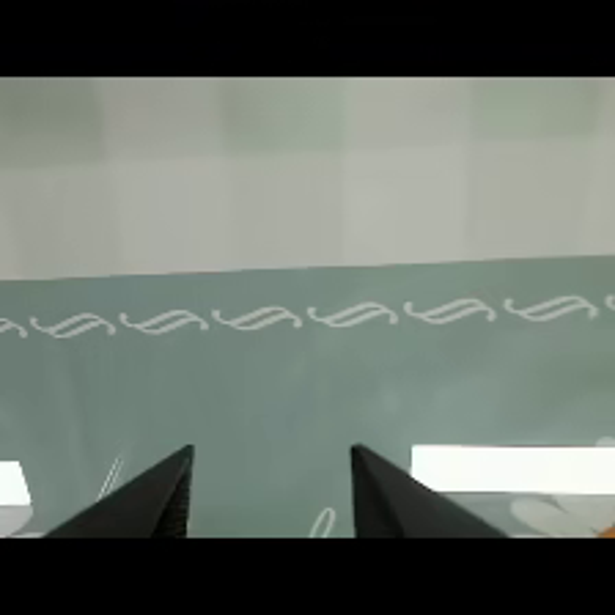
When the point at (x=440, y=404) and the point at (x=122, y=138) are compared by distance to the camera, the closer is the point at (x=122, y=138).
When the point at (x=528, y=498) and the point at (x=245, y=218) are compared by distance to the camera, the closer is the point at (x=245, y=218).
When the point at (x=67, y=292) and the point at (x=350, y=130) are compared by distance to the camera, the closer is the point at (x=350, y=130).
The point at (x=330, y=520) sits 0.293 meters from the camera.
The estimated distance from the point at (x=440, y=404) to the point at (x=528, y=498) is 0.065 meters.
The point at (x=245, y=218) lies at a distance from the point at (x=122, y=138) of about 0.051 meters.
The point at (x=67, y=292) lies at a distance from the point at (x=350, y=130) of about 0.124 meters.
